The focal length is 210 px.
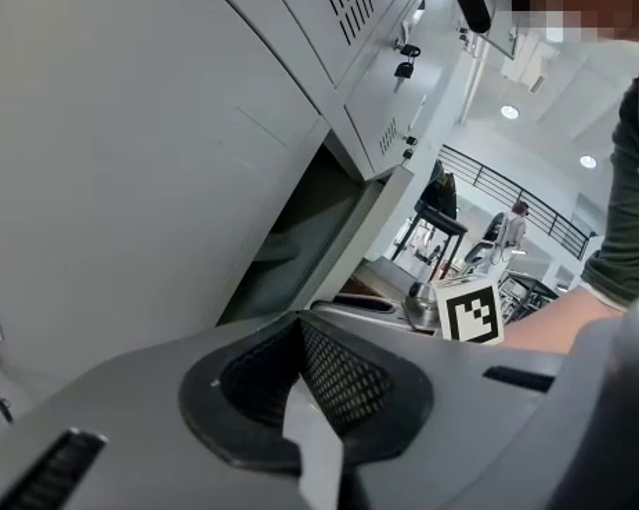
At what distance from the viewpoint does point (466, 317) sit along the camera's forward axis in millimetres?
184

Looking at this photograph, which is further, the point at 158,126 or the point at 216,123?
the point at 216,123

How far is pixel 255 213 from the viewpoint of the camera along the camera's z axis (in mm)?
188

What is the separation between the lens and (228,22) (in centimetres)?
6.3

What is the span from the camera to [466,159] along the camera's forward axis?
217.84 inches

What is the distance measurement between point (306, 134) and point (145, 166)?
0.137 meters

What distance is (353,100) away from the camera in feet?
0.629

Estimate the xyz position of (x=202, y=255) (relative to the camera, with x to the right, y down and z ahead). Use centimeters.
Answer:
(-10.2, 0.3, 16.8)

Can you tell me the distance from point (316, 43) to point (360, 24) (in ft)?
0.222

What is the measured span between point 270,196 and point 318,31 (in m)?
0.149

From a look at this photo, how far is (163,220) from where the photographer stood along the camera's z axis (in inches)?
4.70

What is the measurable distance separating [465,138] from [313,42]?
25.483ft

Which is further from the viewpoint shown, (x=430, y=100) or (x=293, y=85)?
(x=430, y=100)

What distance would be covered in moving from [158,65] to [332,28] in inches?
5.41

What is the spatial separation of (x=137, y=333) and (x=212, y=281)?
9.5cm

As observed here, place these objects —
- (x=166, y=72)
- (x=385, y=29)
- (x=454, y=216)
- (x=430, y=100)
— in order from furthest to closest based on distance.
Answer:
(x=454, y=216) → (x=430, y=100) → (x=385, y=29) → (x=166, y=72)

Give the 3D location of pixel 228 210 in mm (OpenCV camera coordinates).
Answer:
(-74, -35, 159)

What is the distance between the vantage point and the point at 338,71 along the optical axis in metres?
0.145

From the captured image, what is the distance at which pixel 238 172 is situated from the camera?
14.1 centimetres

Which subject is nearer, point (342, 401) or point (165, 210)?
point (342, 401)

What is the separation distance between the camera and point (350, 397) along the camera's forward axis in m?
0.083

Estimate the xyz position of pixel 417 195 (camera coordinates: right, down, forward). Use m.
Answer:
(0.505, -0.288, 1.006)

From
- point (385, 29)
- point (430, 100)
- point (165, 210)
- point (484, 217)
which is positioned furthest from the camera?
point (484, 217)
